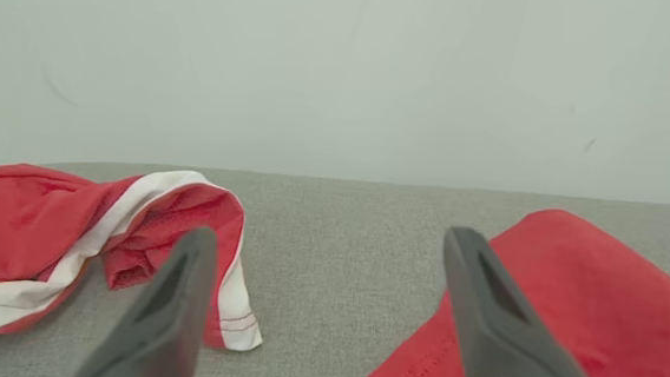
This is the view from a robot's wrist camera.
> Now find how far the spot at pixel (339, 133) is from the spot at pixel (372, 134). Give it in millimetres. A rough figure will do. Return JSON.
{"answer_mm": 35}
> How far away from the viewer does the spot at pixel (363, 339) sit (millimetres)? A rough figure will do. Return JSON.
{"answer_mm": 289}
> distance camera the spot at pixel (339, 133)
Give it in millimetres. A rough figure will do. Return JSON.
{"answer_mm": 609}
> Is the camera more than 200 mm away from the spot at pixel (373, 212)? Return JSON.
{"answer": true}
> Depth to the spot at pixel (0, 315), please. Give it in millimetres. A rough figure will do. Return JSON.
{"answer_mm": 259}
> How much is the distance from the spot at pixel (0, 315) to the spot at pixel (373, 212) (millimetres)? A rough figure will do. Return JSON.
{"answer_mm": 247}
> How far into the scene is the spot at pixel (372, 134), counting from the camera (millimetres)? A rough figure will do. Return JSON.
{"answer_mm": 610}
